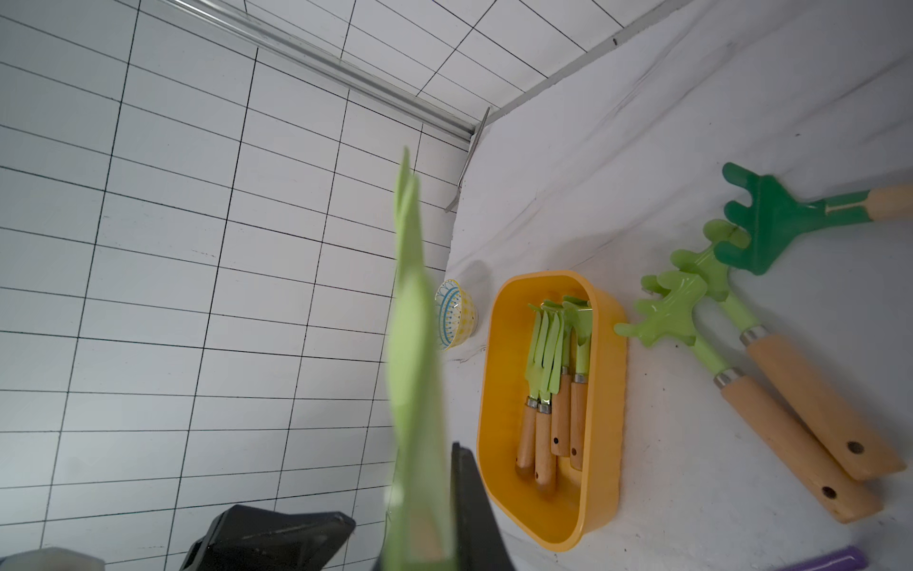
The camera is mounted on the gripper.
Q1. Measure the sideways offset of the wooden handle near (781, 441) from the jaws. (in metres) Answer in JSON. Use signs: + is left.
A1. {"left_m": -0.215}

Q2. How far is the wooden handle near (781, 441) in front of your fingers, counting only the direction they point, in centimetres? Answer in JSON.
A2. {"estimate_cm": 8.0}

